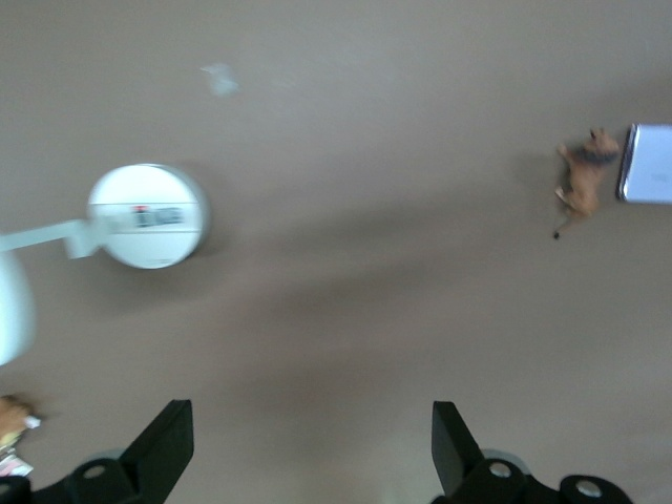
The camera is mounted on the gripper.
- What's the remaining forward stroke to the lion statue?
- 11.3 inches
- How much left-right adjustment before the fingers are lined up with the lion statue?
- right 10.9 inches
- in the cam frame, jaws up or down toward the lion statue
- up
